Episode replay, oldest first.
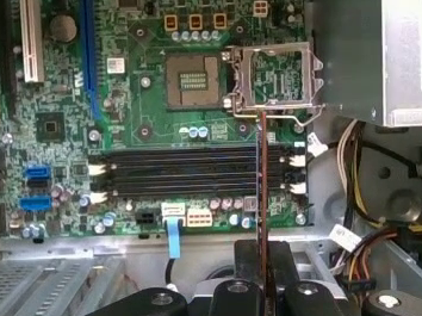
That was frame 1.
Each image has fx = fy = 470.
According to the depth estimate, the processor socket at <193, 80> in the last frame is 0.36 m from the camera.
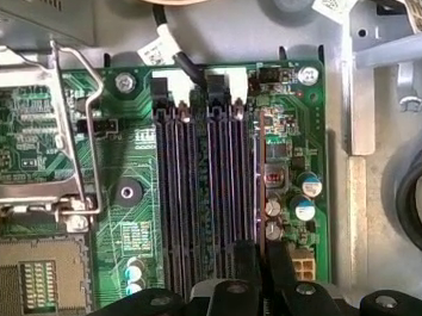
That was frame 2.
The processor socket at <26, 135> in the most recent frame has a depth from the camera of 0.19 m.
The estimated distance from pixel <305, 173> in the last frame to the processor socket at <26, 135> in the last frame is 0.11 m.
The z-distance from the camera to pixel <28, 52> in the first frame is 0.34 m.
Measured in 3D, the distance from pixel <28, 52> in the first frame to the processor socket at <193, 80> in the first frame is 0.12 m.
